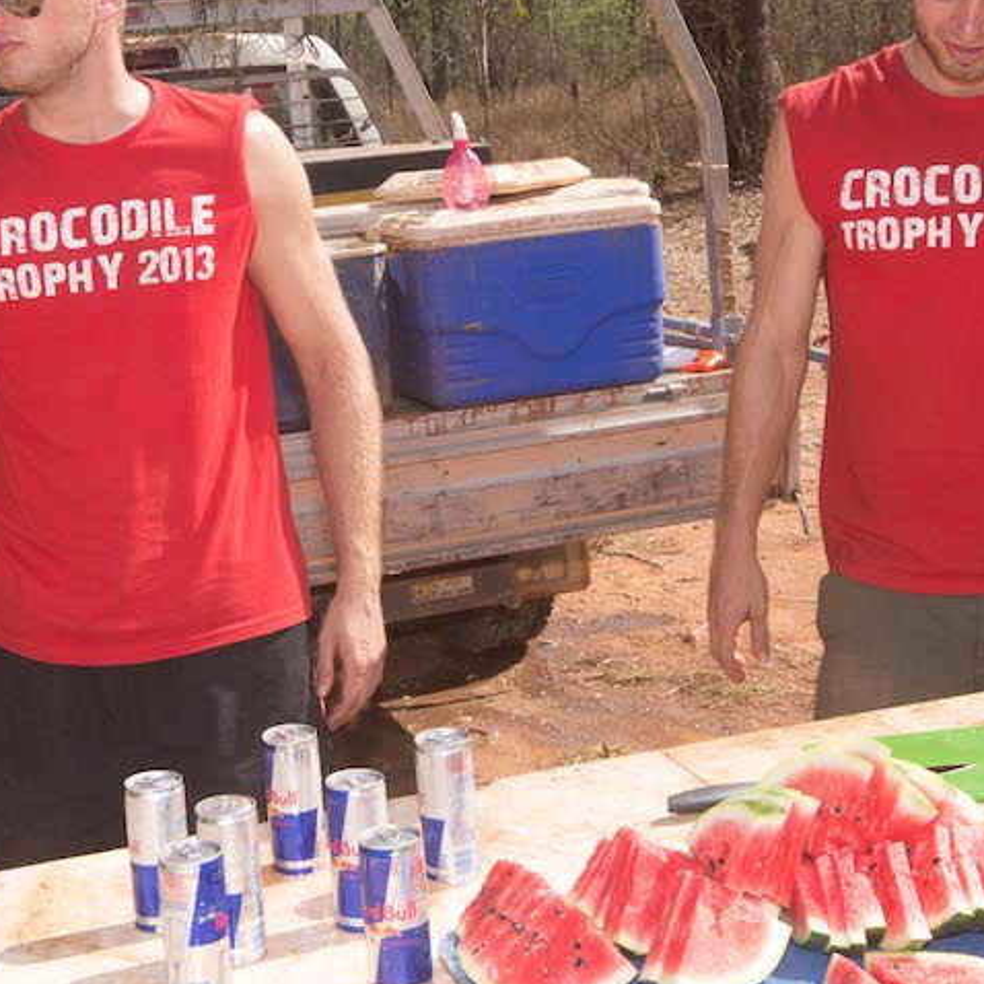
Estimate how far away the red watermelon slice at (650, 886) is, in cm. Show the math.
Edge pixels: (665, 846), (621, 949)
True size ≈ 12.2 cm
Size in the image = √((665 − 621)² + (949 − 846)²) = 112 px
Focal length ≈ 1770 px
Depth = focal length × true size ÷ size in the image = 1770 × 12.2 ÷ 112 = 192.8 cm
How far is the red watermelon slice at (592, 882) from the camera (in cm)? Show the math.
Edge pixels: (613, 834), (598, 928)
True size ≈ 10.6 cm
Size in the image = √((613 − 598)² + (928 − 834)²) = 95 px
Depth = focal length × true size ÷ size in the image = 1770 × 10.6 ÷ 95 = 197.5 cm
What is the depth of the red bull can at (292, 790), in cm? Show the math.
Edge pixels: (290, 722), (299, 876)
True size ≈ 19.0 cm
Size in the image = √((299 − 290)² + (876 − 722)²) = 154 px
Depth = focal length × true size ÷ size in the image = 1770 × 19.0 ÷ 154 = 218.4 cm
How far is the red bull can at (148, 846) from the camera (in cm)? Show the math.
Edge pixels: (144, 770), (155, 931)
True size ≈ 17.8 cm
Size in the image = √((155 − 144)² + (931 − 770)²) = 161 px
Depth = focal length × true size ÷ size in the image = 1770 × 17.8 ÷ 161 = 195.7 cm
